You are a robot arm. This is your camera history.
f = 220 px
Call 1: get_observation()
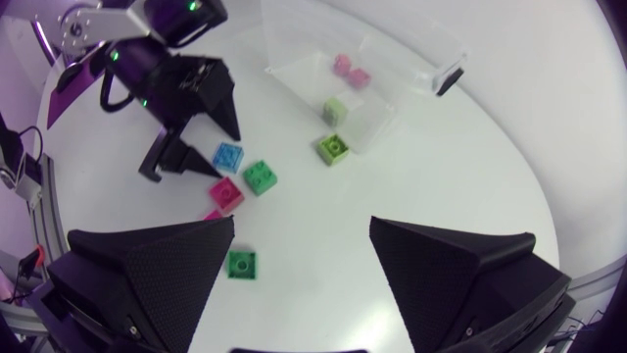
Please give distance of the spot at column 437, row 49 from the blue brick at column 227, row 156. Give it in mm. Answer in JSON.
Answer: {"result_mm": 337}
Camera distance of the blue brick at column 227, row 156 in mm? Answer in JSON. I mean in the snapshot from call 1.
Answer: {"result_mm": 281}
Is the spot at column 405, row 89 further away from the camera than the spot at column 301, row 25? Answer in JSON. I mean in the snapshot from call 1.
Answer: {"result": false}
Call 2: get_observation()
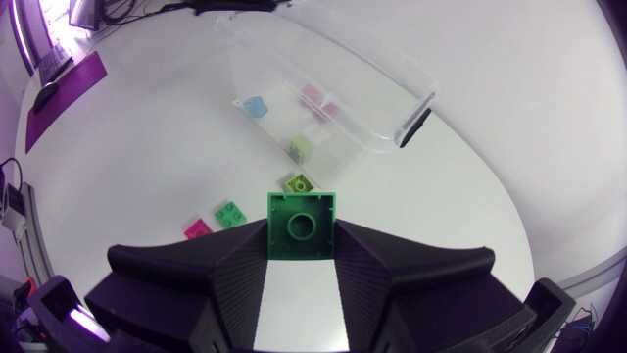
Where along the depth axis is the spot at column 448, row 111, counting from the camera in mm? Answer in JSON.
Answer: {"result_mm": 498}
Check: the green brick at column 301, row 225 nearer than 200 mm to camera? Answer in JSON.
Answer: {"result": true}
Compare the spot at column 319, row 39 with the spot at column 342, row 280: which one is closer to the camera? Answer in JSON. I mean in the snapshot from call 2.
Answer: {"result": "spot at column 342, row 280"}
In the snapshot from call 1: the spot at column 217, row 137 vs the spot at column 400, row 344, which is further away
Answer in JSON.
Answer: {"result": "spot at column 217, row 137"}
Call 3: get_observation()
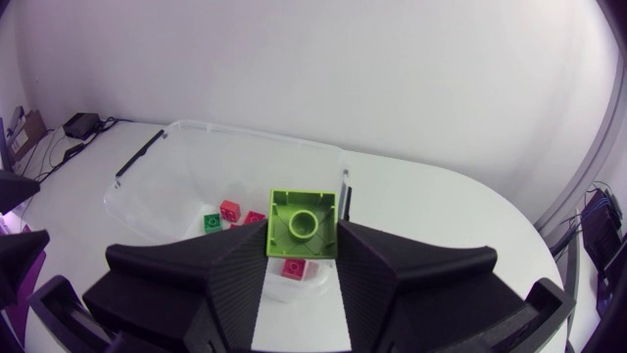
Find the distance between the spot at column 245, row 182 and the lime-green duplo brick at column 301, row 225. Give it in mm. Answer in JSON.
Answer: {"result_mm": 266}
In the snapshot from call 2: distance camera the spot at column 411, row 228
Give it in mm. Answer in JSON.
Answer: {"result_mm": 334}
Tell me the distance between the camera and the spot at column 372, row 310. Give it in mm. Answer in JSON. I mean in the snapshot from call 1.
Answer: {"result_mm": 223}
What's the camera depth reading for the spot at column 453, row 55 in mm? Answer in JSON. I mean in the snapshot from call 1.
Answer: {"result_mm": 239}
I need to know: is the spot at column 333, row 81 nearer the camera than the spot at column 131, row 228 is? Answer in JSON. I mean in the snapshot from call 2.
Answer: {"result": false}
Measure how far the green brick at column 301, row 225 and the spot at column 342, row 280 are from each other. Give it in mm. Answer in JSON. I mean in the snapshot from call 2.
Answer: {"result_mm": 33}
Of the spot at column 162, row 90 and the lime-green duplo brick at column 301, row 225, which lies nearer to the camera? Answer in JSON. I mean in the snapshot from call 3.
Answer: {"result": "lime-green duplo brick at column 301, row 225"}
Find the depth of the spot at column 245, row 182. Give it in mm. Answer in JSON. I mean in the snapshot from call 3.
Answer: {"result_mm": 351}
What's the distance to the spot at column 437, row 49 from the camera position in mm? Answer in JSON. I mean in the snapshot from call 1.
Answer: {"result_mm": 254}
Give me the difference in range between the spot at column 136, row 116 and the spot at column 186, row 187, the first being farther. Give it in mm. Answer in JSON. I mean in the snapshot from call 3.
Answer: {"result_mm": 274}
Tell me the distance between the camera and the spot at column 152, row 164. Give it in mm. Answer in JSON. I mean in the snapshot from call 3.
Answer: {"result_mm": 270}
